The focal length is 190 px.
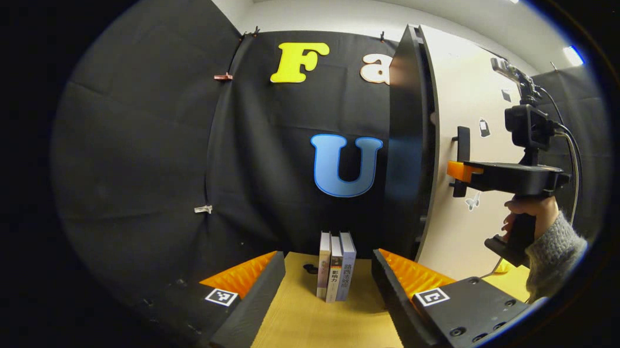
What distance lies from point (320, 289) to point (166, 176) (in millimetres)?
707

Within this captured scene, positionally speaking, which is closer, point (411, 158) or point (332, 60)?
point (411, 158)

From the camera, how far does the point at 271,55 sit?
859mm

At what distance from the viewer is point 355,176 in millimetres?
851

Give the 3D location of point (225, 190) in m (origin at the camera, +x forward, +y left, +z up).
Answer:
(0.851, 0.411, -0.094)

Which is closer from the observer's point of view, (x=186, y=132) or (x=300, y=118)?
(x=186, y=132)

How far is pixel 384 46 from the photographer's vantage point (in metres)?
0.838

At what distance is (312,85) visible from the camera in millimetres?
857

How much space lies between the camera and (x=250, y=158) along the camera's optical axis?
857 millimetres

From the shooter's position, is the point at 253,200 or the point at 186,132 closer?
the point at 186,132

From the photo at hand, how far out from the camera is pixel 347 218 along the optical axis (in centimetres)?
85.4

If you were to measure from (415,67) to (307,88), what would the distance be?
0.613 m

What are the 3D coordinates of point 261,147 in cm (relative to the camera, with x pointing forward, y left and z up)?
(85.6, 22.8, 13.8)

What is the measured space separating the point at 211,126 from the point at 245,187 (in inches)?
15.34

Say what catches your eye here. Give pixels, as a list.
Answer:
- grey sleeve [552, 253]
- door [470, 97]
- wooden table [305, 333]
- handle [463, 138]

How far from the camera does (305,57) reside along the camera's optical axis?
859 mm

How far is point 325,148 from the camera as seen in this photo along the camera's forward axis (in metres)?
0.857

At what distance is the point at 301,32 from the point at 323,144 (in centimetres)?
86.0
